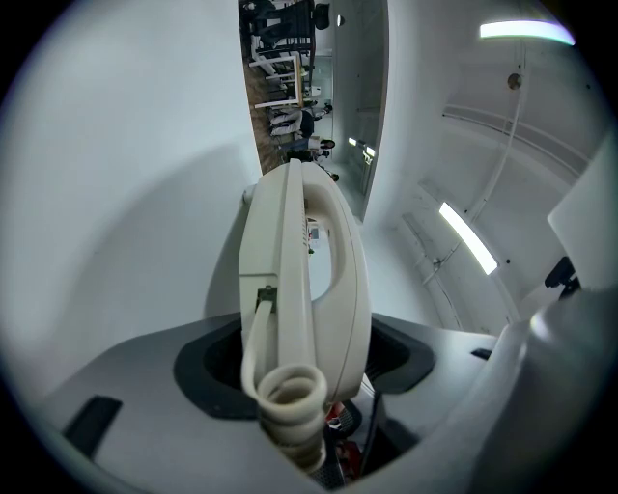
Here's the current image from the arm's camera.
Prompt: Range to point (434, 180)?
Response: about 223.0 cm

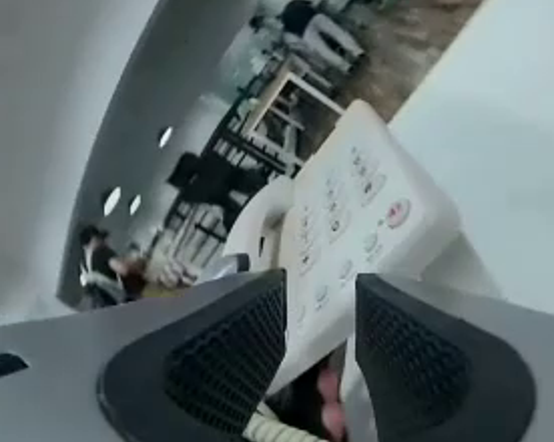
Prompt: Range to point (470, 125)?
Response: about 20.8 cm

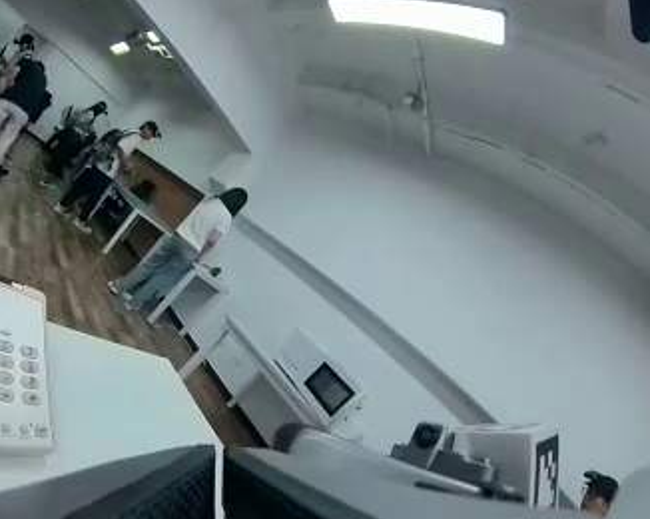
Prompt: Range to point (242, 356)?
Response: about 247.2 cm

